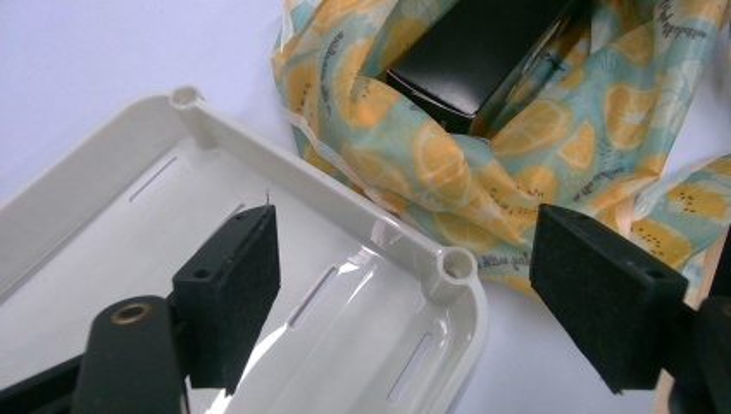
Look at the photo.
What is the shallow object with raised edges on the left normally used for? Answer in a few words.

Holding or carrying items

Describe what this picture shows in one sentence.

A gripper's two black fingers are above a pale plastic tray and a crumpled blue-green material with an orange-slice print, which has a black box lying in it, all on a white surface.

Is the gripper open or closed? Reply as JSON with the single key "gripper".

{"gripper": "open"}

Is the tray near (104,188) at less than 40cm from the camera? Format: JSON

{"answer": true}

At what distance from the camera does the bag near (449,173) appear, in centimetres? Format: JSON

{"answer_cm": 14.3}

